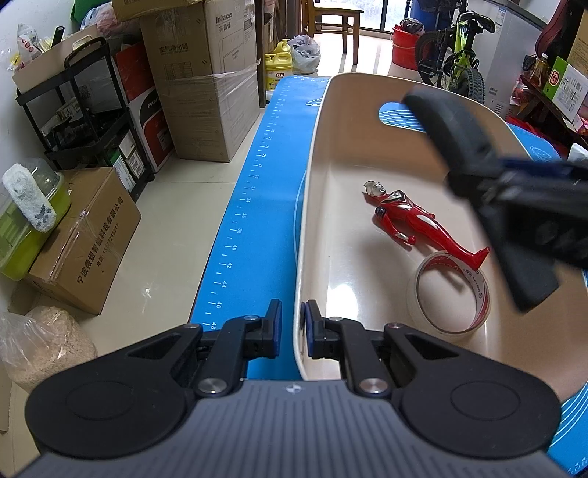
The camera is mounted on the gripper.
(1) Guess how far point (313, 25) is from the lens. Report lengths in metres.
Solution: Around 1.374m.
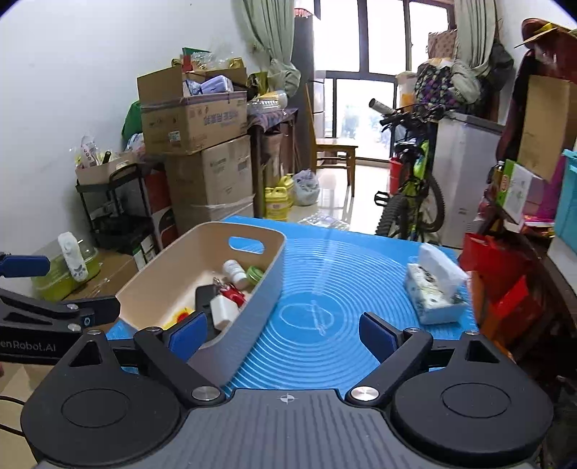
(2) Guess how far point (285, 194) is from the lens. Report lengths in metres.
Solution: Around 1.726m.
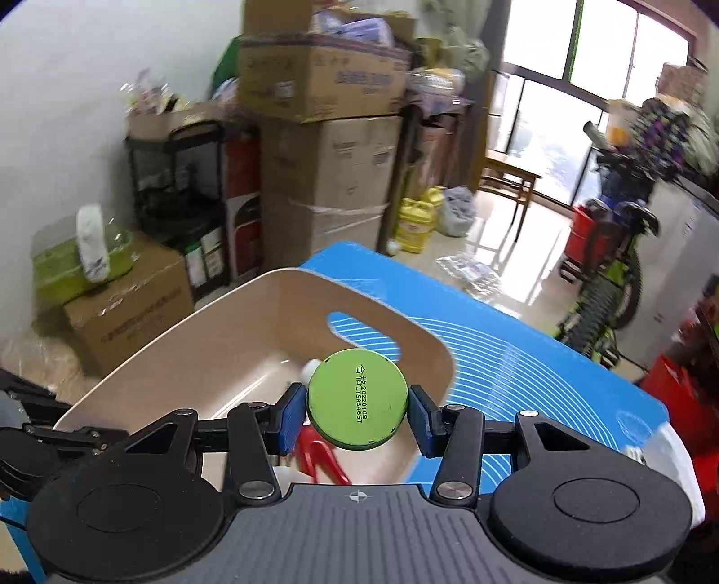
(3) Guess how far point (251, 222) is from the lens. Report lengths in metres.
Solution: Around 1.099m.
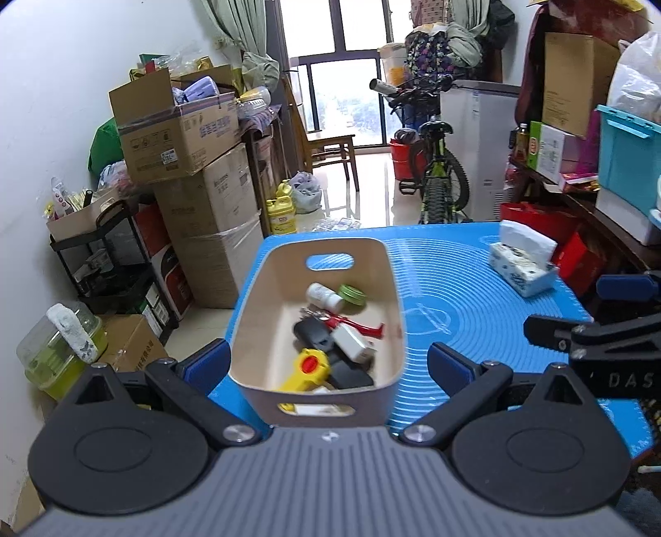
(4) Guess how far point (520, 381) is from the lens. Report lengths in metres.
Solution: Around 0.082m.
